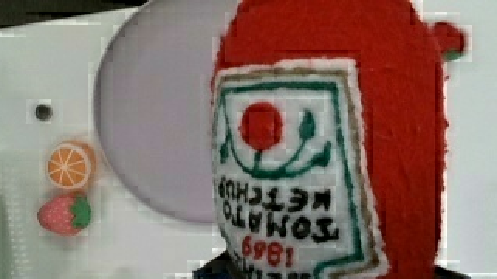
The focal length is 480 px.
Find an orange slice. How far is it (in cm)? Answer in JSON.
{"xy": [71, 163], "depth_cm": 47.2}
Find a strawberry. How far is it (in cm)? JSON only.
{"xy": [64, 213], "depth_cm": 46.0}
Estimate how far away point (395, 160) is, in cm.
12.2
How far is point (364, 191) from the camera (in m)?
0.122
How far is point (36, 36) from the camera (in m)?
0.482
